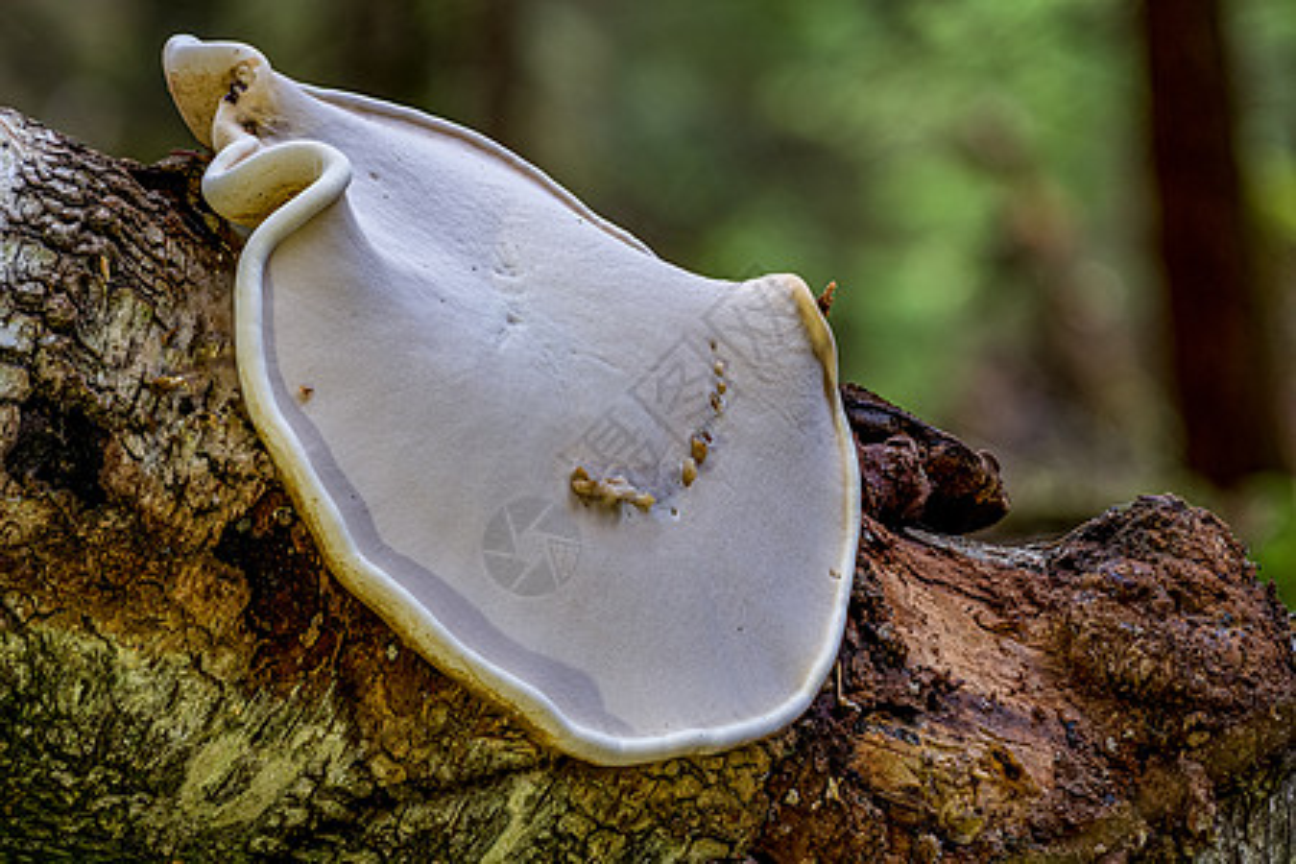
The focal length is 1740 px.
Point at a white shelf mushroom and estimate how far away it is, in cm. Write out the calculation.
Location: (534, 419)
Edges: (165, 56), (810, 695)
Span in the image = sqrt((810 - 165)^2 + (695 - 56)^2) = 908 px
Real span ≈ 16.0 cm
Distance = focal length * real span / span in the image = 1740 * 16.0 / 908 = 30.7 cm
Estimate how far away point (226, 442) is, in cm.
29.2
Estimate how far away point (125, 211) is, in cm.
30.2
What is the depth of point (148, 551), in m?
0.290
